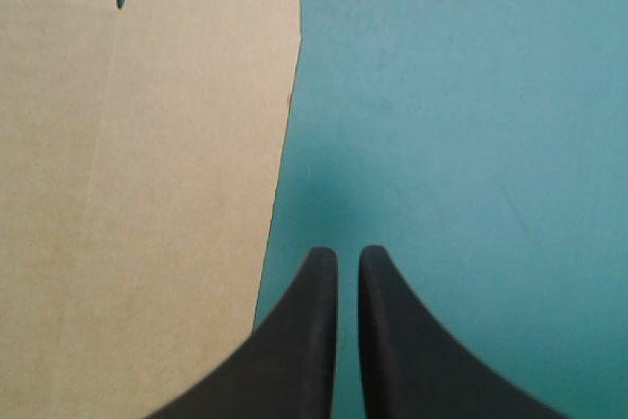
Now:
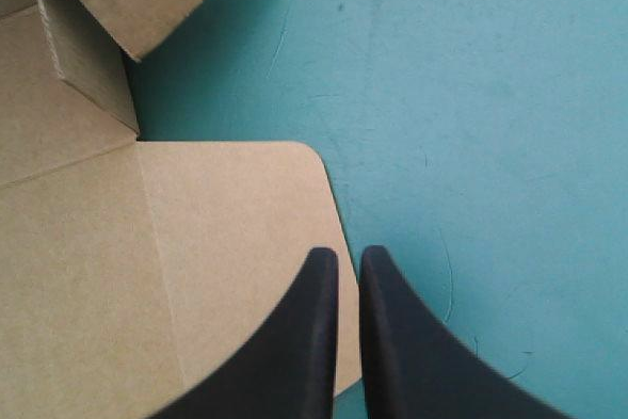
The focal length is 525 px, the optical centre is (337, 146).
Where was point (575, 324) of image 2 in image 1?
hidden
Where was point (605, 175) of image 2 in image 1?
[465, 190]
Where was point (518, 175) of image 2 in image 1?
[391, 188]
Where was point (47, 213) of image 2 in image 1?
out of view
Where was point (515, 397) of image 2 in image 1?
on the gripper
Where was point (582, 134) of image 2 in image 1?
[449, 152]
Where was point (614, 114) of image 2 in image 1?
[478, 134]
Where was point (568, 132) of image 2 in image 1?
[438, 150]
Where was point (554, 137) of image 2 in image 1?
[425, 153]
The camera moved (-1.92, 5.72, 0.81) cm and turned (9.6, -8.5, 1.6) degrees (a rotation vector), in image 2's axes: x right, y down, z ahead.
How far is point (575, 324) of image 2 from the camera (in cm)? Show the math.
Same point in image 1: hidden, so can't triangulate
Depth ≈ 26.3 cm
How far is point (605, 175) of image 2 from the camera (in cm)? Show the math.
Same point in image 1: (465, 190)
Lens distortion: small
Without the rotation = (465, 190) rotated by (-9.6, 8.5, -1.6) degrees = (559, 280)
Parallax in y = 280 - 175 = 105 px
Pixels from centre = 280 - 146 = 134 px
Depth = (focal length × move down - pixels from centre × move ahead) / parallax = (525 × 5.72 - 134 × 0.81) / 105 = (3003 - 108.54) / 105 = 2894.46 / 105 = 27.6 cm
